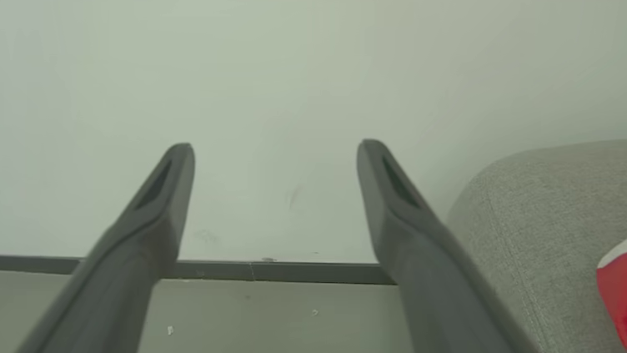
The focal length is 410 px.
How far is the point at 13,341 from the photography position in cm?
69.5

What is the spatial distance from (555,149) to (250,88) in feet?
1.117

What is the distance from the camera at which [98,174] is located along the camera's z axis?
0.656m

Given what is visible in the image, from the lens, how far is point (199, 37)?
1.625ft

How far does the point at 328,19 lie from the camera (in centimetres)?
46.9

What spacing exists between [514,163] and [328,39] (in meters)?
0.234

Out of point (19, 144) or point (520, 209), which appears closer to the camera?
point (520, 209)

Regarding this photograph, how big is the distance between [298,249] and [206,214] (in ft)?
0.546

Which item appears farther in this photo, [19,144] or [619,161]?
[19,144]

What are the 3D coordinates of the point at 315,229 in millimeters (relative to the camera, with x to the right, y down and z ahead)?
(1, 85, 676)

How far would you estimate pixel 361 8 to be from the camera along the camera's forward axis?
1.506 ft

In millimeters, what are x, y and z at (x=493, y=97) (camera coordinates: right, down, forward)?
(208, -94, 512)

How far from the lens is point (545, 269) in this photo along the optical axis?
31.3 cm

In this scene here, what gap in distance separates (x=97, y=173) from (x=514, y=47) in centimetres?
62.3

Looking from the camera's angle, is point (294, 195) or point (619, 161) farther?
point (294, 195)

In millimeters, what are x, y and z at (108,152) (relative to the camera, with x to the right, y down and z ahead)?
(-328, -37, 623)

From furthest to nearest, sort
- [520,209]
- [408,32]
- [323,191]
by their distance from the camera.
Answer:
[323,191], [408,32], [520,209]

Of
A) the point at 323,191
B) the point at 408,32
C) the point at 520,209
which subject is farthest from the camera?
the point at 323,191

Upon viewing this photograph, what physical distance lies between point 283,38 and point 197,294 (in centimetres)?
49.7

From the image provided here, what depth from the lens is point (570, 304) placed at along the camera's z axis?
11.22 inches

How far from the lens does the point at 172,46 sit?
50.5 cm

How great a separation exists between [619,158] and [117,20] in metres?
0.550

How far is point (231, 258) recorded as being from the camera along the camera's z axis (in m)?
0.741
